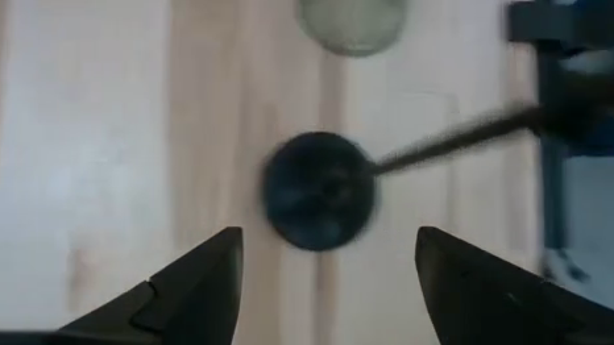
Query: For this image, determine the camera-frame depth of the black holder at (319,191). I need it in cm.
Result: 25.3 centimetres
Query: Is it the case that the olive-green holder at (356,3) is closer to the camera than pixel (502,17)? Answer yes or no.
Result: yes
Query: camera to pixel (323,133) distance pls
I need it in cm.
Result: 26.0 centimetres
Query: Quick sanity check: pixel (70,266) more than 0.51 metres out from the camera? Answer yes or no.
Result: no
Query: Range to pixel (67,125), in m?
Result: 0.240 metres
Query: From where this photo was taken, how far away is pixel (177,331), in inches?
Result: 2.5 inches
